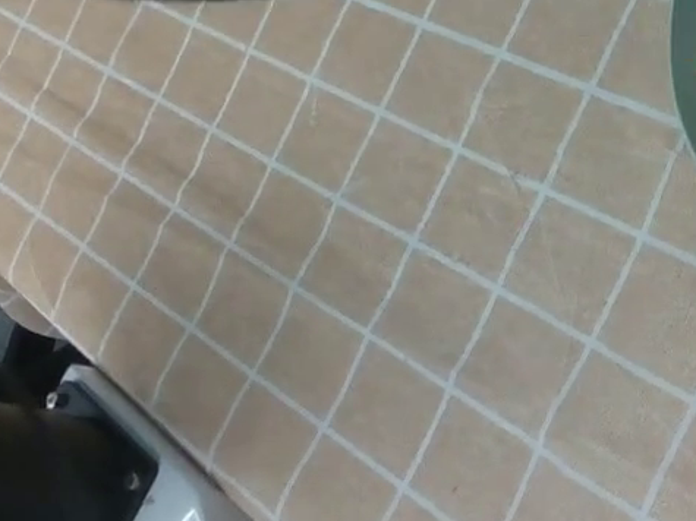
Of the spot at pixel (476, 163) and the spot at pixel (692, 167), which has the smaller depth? the spot at pixel (692, 167)
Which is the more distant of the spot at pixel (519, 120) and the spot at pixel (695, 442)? the spot at pixel (519, 120)
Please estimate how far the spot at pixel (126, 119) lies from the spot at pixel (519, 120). 26.6 cm
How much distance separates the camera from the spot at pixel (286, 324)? 56.7 cm
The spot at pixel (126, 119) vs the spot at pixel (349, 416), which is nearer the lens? the spot at pixel (349, 416)
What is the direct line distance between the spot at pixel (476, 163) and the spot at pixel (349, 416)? 11.1 cm
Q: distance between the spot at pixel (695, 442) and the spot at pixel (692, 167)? 9.3 cm
